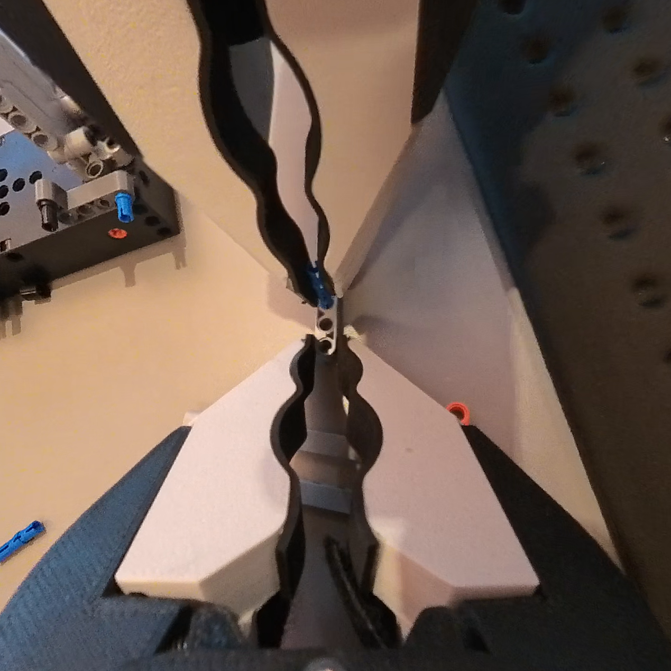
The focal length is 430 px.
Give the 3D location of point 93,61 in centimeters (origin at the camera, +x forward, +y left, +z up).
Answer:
(8.4, 4.4, 4.8)

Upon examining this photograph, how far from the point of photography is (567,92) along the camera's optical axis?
0.146 meters

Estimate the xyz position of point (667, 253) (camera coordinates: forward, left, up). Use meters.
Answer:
(0.124, -0.092, 0.021)

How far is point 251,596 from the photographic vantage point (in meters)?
0.064

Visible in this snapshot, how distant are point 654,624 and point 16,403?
0.217 m

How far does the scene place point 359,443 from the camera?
10.2cm

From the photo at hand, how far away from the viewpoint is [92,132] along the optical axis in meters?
0.164

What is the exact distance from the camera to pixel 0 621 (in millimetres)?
54

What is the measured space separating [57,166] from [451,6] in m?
0.161

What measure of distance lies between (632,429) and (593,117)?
0.095m

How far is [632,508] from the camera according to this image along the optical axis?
0.111 m

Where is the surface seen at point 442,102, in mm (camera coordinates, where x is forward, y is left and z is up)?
(177, -40, 86)

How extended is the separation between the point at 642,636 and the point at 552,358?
91 millimetres

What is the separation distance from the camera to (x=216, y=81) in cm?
9.1

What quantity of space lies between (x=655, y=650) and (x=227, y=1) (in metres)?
0.126

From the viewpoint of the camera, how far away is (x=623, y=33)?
5.81 inches

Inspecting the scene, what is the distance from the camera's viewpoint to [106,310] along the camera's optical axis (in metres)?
0.181

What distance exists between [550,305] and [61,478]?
188mm
